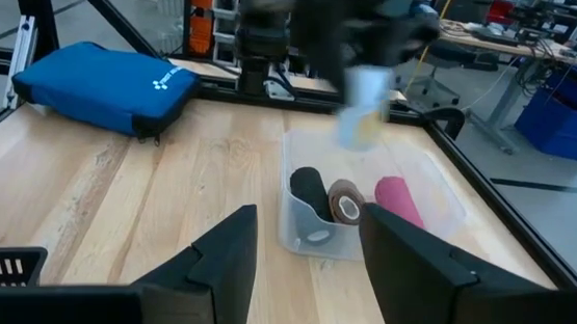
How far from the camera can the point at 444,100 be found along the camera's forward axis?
10.554 feet

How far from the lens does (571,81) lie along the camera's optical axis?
2.626 metres

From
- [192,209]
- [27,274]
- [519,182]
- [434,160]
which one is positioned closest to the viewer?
[27,274]

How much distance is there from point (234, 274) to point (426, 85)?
11.751 ft

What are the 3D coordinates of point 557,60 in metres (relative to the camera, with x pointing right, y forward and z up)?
(1.736, 2.208, 0.654)

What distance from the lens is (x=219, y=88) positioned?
2.045 ft

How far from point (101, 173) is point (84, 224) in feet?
0.278

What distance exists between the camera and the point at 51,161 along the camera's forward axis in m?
0.403

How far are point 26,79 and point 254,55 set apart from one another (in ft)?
1.132

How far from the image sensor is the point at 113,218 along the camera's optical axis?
35.3 cm

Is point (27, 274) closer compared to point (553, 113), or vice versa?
point (27, 274)

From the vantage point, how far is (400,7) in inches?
10.73

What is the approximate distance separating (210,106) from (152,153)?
17.3cm

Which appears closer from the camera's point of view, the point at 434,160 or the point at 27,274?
the point at 27,274

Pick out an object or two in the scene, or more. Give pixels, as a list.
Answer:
- clear tub (307, 232)

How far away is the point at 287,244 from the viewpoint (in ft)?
1.202

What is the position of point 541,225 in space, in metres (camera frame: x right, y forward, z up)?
(1.469, 1.997, -0.372)

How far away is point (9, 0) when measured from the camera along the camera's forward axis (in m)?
3.139
